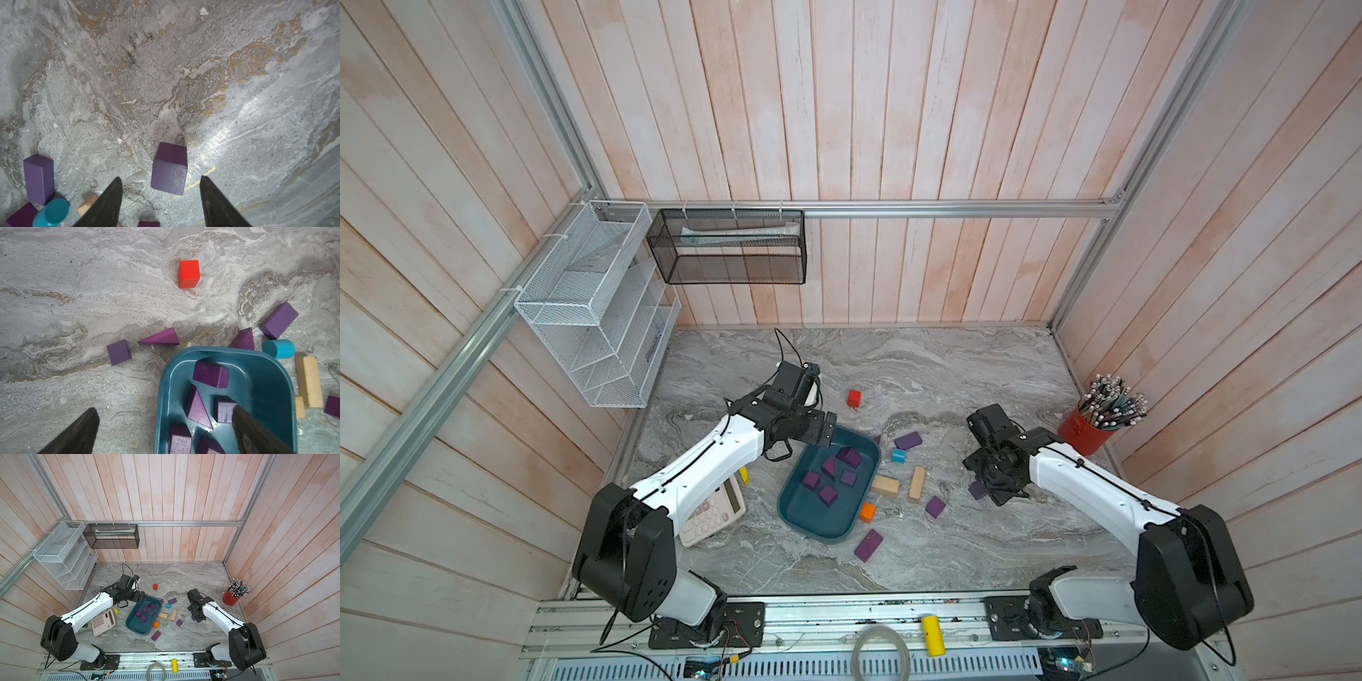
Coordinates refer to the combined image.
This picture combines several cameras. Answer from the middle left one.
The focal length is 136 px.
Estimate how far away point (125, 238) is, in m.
0.243
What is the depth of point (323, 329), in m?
0.242
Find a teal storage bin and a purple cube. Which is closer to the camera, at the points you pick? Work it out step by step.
Teal storage bin: at (268, 356), depth ≈ 16.6 cm
Purple cube: at (119, 352), depth ≈ 20.6 cm
Comparison: 16.6 < 20.6
Answer: teal storage bin
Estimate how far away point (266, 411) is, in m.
0.194
